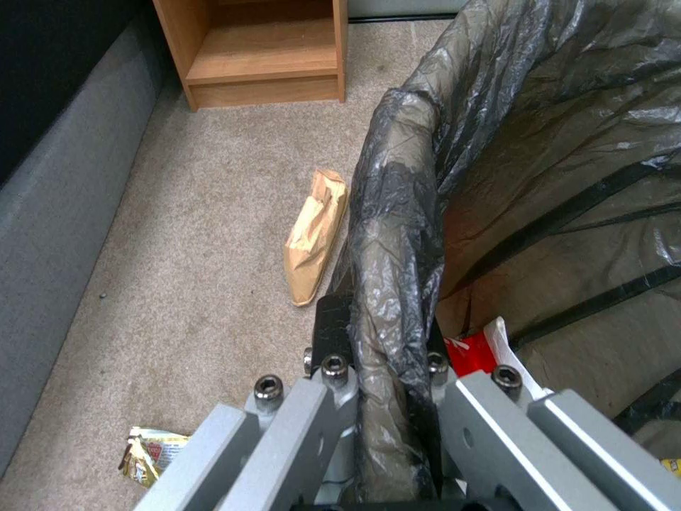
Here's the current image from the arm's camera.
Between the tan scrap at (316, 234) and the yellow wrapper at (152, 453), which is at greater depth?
The tan scrap, it's more distant.
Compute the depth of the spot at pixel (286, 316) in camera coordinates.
Its depth is about 0.556 m.
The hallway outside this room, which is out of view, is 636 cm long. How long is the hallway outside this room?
The hallway is 636 cm long.
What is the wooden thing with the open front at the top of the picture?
It looks like the bottom part of a wooden shelf unit or bookcase.
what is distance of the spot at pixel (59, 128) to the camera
Its depth is about 0.554 m.
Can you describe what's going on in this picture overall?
A metal gripper is positioned at the rim of a bin lined with a dark, see-through plastic bag, with some litter visible inside. On the carpet beside it are a crumpled brown paper item and a shiny yellow wrapper. A wooden shelf unit and a grey panel stand around the edges of the floor.
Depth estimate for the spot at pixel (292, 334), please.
0.541 m, roughly.
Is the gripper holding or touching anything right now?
It appears to be gripping the bag-covered rim of the bin, which sits between its jaws.
